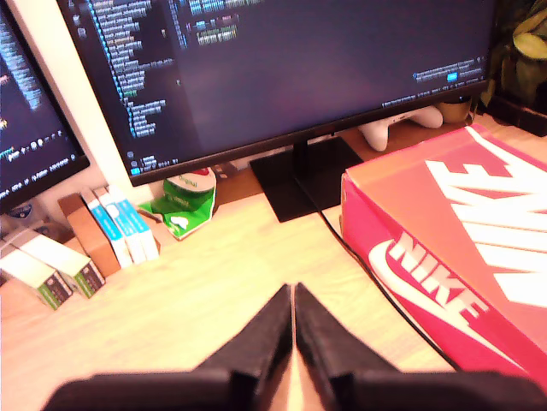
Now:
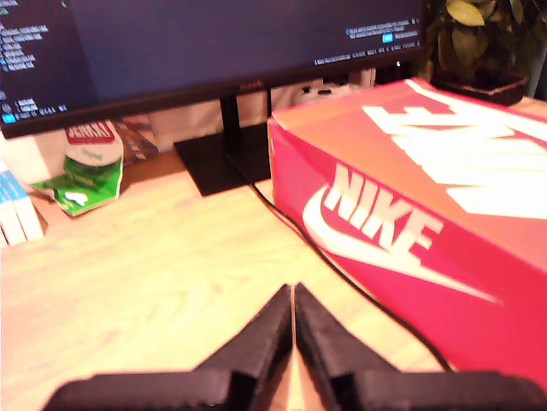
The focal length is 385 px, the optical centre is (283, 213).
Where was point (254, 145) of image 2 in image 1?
[320, 167]
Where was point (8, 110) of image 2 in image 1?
[135, 165]
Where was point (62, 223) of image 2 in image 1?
[171, 244]
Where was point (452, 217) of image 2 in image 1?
[494, 305]
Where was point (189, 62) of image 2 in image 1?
[274, 116]
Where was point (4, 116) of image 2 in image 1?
[132, 170]
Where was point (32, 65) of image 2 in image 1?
[153, 130]
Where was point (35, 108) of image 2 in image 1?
[155, 162]
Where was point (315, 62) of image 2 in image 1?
[383, 104]
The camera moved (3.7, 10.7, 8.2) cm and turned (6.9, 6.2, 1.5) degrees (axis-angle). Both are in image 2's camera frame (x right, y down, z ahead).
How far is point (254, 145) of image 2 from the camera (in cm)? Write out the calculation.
Same point in image 1: (320, 167)
Lens distortion: small
Corrected for the turn = (320, 167) rotated by (-6.9, -6.2, -1.5) degrees = (277, 213)
Shift in y = 213 − 145 = 68 px
Pixels from centre = 213 − 213 = 0 px
Depth = (focal length × move down − pixels from centre × move ahead) / shift = (385 × 10.7 − 0 × 8.2) / 68 = (4119.5 − 0) / 68 = 4119.5 / 68 = 60.6 cm
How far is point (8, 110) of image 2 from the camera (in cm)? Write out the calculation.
Same point in image 1: (135, 165)
Lens distortion: small
Corrected for the turn = (135, 165) rotated by (-6.9, -6.2, -1.5) degrees = (86, 215)
Shift in y = 215 − 110 = 105 px
Pixels from centre = 215 − 213 = 2 px
Depth = (focal length × move down − pixels from centre × move ahead) / shift = (385 × 10.7 − 2 × 8.2) / 105 = (4119.5 − 16.4) / 105 = 4103.1 / 105 = 39.1 cm
